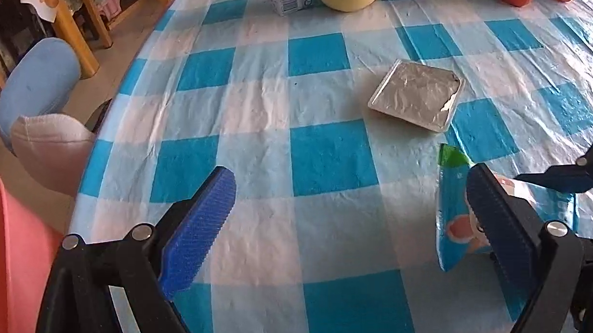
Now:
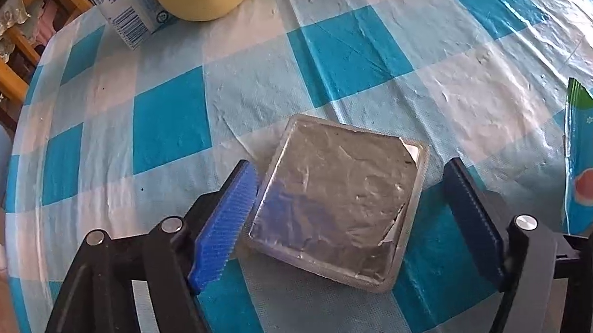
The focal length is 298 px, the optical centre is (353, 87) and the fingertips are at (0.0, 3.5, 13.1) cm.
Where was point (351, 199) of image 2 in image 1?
[431, 90]
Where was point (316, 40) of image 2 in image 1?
[412, 33]
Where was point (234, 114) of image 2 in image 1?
[365, 57]
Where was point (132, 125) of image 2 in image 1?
[287, 52]
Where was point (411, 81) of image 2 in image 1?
[461, 59]
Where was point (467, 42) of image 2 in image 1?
[492, 48]
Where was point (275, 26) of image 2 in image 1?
[387, 23]
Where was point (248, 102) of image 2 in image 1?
[373, 53]
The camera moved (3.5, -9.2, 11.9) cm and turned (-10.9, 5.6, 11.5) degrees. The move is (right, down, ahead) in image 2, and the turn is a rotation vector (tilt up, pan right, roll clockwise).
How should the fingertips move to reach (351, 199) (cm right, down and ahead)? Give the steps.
Same point in image 1: (431, 90)
Lens distortion: small
With the camera's turn undone = (431, 90) rotated by (10.9, -5.6, -11.5) degrees = (395, 21)
Shift in y = 21 - 199 = -178 px
Pixels from centre = 21 - 87 = -66 px
Depth = (focal length × move down - pixels from centre × move ahead) / shift = (298 × (-9.2) - (-66) × 11.9) / (-178) = (-2741.6 - (-785.4)) / (-178) = -1956.2 / (-178) = 11.0 cm
Right of the camera ≈ -0.1 cm
Down from the camera ≈ 4.4 cm
From the fingertips = (right, down, depth) - fingertips = (-0.1, 4.4, 11.0) - (0.0, 3.5, 13.1) = (-0.1, 0.9, -2.1) cm
Between the fingers? yes
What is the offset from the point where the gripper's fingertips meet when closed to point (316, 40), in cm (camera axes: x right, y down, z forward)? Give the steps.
Same point in image 1: (412, 33)
Lens distortion: small
With the camera's turn undone = (412, 33) rotated by (10.9, -5.6, -11.5) degrees = (367, -35)
Shift in y = -35 - 40 = -75 px
Pixels from centre = -35 - 87 = -122 px
Depth = (focal length × move down - pixels from centre × move ahead) / shift = (298 × (-9.2) - (-122) × 11.9) / (-75) = (-2741.6 - (-1451.8)) / (-75) = -1289.8 / (-75) = 17.2 cm
Right of the camera = (x - centre x) × depth / focal length = (316 - 353) × 17.2 / 298 = -2.1 cm
Down from the camera = (y - centre y) × depth / focal length = (40 - 87) × 17.2 / 298 = -2.7 cm
From the fingertips = (right, down, depth) - fingertips = (-2.1, -2.7, 17.2) - (0.0, 3.5, 13.1) = (-2.1, -6.2, 4.1) cm
Between the fingers? no
